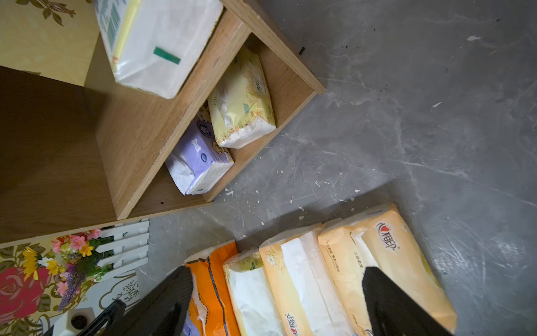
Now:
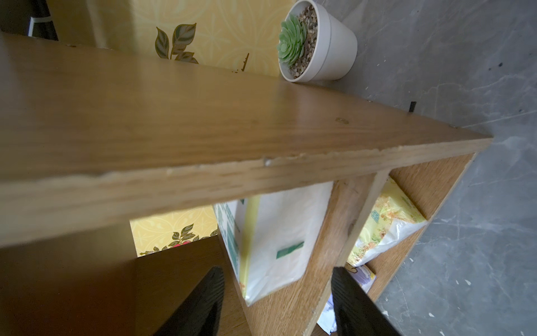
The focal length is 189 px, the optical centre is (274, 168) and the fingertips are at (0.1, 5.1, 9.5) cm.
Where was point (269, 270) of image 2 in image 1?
[144, 59]
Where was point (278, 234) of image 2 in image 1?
[161, 26]
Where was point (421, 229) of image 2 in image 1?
[271, 134]
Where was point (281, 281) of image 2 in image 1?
[154, 85]
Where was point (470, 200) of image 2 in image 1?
[302, 124]
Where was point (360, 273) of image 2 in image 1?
[223, 154]
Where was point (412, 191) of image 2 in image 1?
[275, 98]
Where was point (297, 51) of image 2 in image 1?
out of view
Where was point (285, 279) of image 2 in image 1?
[158, 86]
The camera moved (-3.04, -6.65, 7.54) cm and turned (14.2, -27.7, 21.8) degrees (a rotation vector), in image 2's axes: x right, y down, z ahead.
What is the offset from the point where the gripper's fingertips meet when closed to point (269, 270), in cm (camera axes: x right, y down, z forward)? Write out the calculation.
In image 1: (144, 59)
Lens distortion: small, but non-square pixels can throw off triangulation
Estimated depth ~ 11.5 cm
Right of the camera ~ -0.3 cm
Down from the camera ~ 5.8 cm
Offset = (right, down, depth) - fingertips = (-0.3, 5.8, 11.5) - (0.1, 5.1, 9.5) = (-0.4, 0.7, 2.0) cm
Between the fingers? maybe
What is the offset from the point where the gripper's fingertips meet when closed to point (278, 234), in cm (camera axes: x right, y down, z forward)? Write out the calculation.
In image 1: (161, 26)
Lens distortion: small, but non-square pixels can throw off triangulation
Estimated depth ~ 10.5 cm
Right of the camera ~ 0.3 cm
Down from the camera ~ 3.4 cm
Offset = (right, down, depth) - fingertips = (0.3, 3.4, 10.5) - (0.1, 5.1, 9.5) = (0.2, -1.7, 1.0) cm
Between the fingers? no
